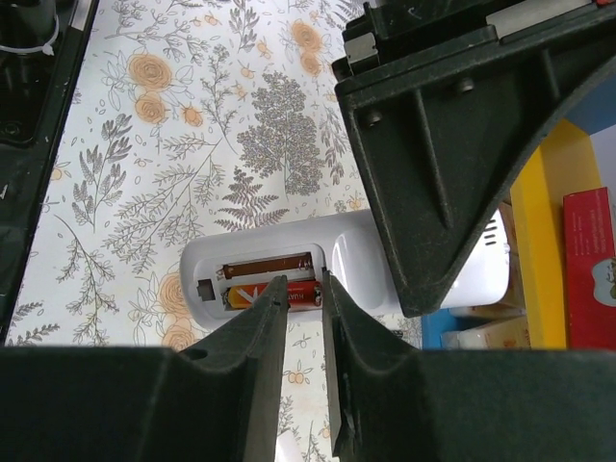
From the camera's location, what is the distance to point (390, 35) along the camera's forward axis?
112mm

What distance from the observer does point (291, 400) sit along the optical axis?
13.62 inches

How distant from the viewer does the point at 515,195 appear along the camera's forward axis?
387 millimetres

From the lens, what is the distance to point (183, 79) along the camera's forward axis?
1.234 ft

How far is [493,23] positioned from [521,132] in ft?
0.112

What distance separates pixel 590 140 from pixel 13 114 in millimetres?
664

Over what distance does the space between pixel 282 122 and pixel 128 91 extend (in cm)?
16.0

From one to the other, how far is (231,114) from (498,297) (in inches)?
12.99

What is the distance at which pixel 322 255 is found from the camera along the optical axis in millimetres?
152

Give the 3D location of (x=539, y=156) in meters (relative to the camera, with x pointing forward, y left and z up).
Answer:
(0.424, -0.262, 0.089)

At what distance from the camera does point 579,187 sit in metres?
0.458

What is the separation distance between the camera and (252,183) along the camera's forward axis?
38.7cm

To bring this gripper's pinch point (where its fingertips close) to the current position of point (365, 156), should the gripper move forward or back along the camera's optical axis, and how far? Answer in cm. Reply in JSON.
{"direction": "back", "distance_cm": 2.1}

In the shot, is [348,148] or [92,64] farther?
[348,148]

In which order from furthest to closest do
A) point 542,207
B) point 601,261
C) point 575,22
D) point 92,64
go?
point 542,207 → point 601,261 → point 92,64 → point 575,22

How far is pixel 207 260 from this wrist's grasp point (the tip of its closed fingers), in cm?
4.8

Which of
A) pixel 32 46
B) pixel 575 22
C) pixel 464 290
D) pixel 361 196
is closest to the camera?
pixel 575 22

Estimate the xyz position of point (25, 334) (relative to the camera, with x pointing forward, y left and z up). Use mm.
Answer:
(259, 196, -69)

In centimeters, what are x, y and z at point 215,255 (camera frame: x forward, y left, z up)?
(16.7, 4.1, -0.9)

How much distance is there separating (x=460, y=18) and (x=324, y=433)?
35.1 cm

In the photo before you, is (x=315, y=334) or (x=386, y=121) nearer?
(x=386, y=121)

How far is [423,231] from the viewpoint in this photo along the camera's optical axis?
133 mm

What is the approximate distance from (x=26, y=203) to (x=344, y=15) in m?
0.472

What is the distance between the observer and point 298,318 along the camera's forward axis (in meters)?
0.159

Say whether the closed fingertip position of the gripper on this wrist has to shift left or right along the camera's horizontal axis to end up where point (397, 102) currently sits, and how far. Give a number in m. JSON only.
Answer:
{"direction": "right", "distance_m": 0.030}

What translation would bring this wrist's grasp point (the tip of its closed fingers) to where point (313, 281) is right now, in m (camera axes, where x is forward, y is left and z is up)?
(0.005, -0.003, 0.000)

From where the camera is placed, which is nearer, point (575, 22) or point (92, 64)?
point (575, 22)
